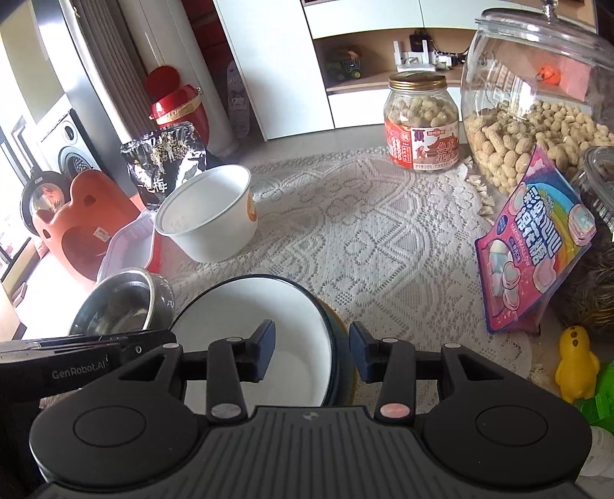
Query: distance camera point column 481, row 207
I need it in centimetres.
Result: 32.6 centimetres
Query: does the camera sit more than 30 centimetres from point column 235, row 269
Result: yes
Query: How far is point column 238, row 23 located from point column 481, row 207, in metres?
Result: 1.563 metres
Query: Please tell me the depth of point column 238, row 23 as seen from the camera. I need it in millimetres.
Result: 1116 millimetres
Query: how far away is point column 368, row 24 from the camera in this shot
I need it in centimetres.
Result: 105.5 centimetres
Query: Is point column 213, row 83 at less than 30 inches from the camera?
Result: no
